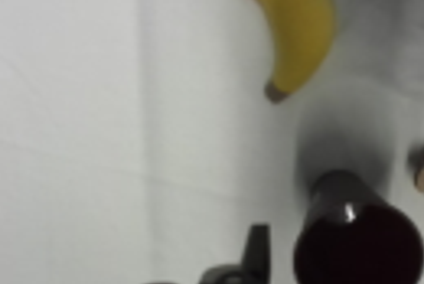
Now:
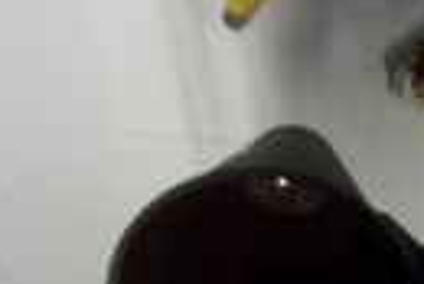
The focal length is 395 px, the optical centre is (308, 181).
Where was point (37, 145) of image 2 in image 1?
[40, 176]
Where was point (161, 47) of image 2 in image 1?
[197, 104]
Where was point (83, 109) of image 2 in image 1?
[100, 149]
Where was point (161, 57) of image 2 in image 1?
[194, 113]
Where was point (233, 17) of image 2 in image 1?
[275, 91]
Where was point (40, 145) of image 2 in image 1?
[43, 177]
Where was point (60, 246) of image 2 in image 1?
[36, 283]
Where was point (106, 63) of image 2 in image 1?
[136, 110]
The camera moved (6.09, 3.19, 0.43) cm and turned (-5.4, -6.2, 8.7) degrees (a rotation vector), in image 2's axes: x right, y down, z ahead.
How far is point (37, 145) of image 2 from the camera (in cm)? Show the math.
Match in image 1: (40, 176)
Lens distortion: small
Without the rotation = (40, 176) rotated by (5.4, 6.2, -8.7) degrees = (97, 175)
Parallax in x = 97 - 37 = 60 px
Pixels from centre = 97 - 308 = -211 px
Depth = (focal length × move right - pixels from centre × move ahead) / parallax = (395 × 6.09 - (-211) × 0.43) / 60 = (2405.55 - (-90.73)) / 60 = 2496.28 / 60 = 41.6 cm
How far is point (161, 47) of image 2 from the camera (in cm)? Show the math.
Match in image 1: (197, 104)
Lens distortion: small
Without the rotation = (197, 104) rotated by (5.4, 6.2, -8.7) degrees = (227, 82)
Parallax in x = 227 - 161 = 66 px
Pixels from centre = 227 - 308 = -81 px
Depth = (focal length × move right - pixels from centre × move ahead) / parallax = (395 × 6.09 - (-81) × 0.43) / 66 = (2405.55 - (-34.83)) / 66 = 2440.38 / 66 = 37.0 cm
